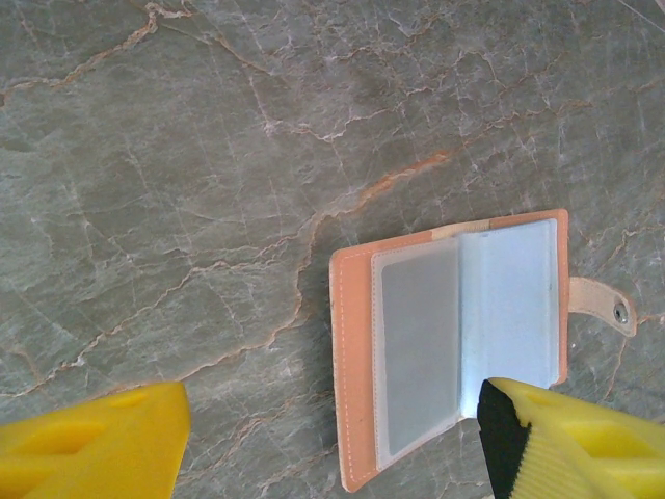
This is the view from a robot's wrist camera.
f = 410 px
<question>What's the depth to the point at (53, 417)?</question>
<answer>2.9 inches</answer>
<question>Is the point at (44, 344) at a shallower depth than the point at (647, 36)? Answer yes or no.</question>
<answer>yes</answer>
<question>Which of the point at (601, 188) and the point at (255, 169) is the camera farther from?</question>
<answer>the point at (601, 188)</answer>
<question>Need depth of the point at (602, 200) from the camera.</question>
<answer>9.8 inches</answer>
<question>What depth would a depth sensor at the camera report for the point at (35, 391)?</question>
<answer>5.3 inches</answer>
